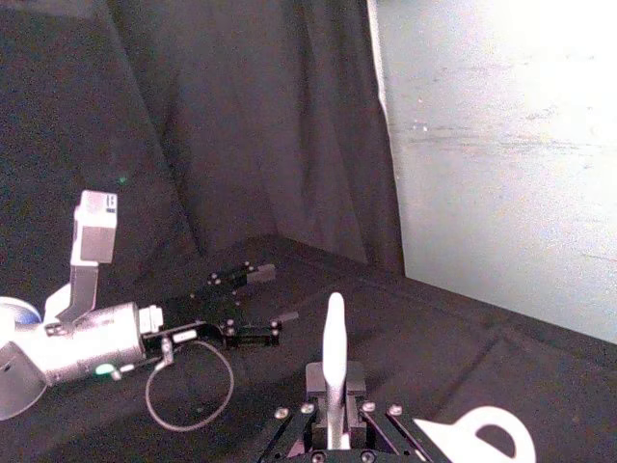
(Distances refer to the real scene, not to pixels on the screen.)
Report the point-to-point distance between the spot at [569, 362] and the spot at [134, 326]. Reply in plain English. approx 0.435 m
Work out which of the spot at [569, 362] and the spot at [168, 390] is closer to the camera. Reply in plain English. Pretty sure it's the spot at [569, 362].
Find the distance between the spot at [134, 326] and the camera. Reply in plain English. Roughly 0.355 m.
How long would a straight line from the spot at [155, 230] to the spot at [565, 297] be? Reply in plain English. Best guess: 0.822 m.
